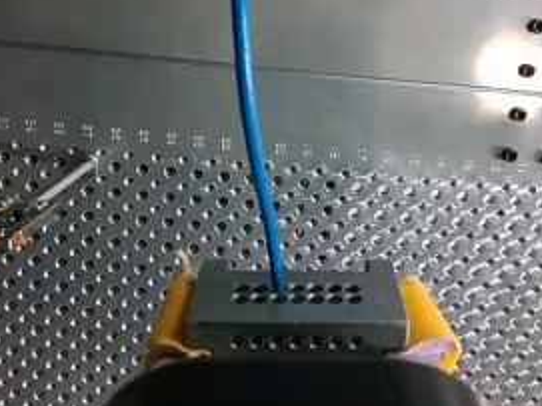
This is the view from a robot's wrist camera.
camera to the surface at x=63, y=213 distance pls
46.1 cm
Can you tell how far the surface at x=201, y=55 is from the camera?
42.2 cm
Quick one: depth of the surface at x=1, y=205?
45.6 cm
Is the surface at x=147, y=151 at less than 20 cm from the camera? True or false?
false
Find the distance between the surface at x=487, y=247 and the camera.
46.0 cm
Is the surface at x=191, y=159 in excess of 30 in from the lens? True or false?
false
